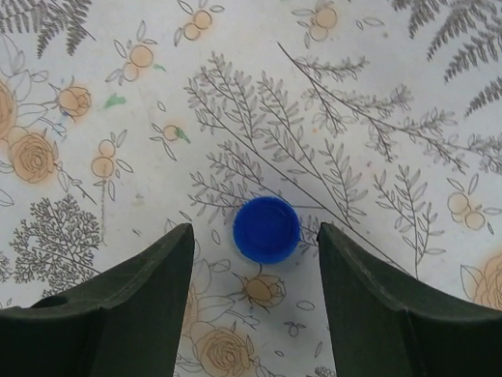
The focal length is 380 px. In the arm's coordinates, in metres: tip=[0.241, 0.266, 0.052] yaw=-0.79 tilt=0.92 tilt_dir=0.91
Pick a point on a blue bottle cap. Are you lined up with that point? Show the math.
Blue bottle cap: pixel (265, 225)
Going straight down, the gripper lands at: (266, 227)
Offset right in the picture ≈ 0.000 m
Offset up in the picture ≈ 0.000 m
Picture right, in the arm's axes = (cos(yaw), sin(yaw)) = (cos(-0.79), sin(-0.79)) = (0.704, -0.710)
Picture up, in the arm's axes = (-sin(yaw), cos(yaw)) = (0.710, 0.704)
Move = offset right · picture right + offset up · picture up = 0.000 · (0.704, -0.710) + 0.000 · (0.710, 0.704) = (0.000, 0.000) m
Goal = tip + move = (0.241, 0.266) + (0.000, 0.000) = (0.241, 0.266) m
Length of the move = √(0.000² + 0.000²) = 0.000 m
Lined up (within 0.02 m)? 0.000 < 0.02, so yes
